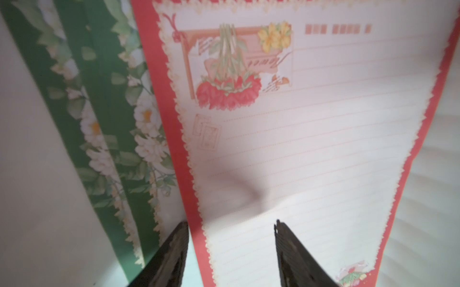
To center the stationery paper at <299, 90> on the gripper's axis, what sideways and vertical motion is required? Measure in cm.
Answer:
right: 3.7 / up: 7.2
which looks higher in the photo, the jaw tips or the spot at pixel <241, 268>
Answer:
the jaw tips
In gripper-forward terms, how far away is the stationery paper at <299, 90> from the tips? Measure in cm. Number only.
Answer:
2.7
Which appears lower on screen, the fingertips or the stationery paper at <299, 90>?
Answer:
the fingertips
